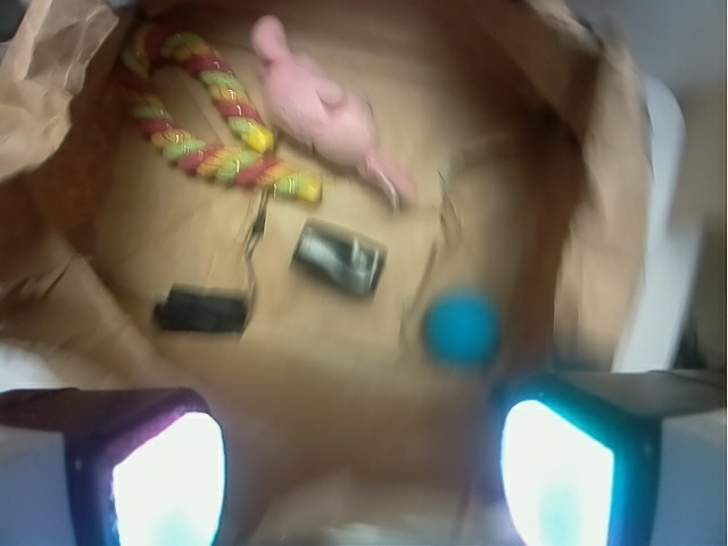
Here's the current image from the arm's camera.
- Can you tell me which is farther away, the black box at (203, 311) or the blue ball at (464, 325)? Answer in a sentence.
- The black box is the more distant one.
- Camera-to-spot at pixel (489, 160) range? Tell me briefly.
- Approximately 0.220m.
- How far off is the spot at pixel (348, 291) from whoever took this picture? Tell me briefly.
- About 0.224m.
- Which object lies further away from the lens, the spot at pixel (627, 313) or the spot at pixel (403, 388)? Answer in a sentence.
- I'd go with the spot at pixel (403, 388).
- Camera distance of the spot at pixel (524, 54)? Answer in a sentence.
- It's about 0.165m away.
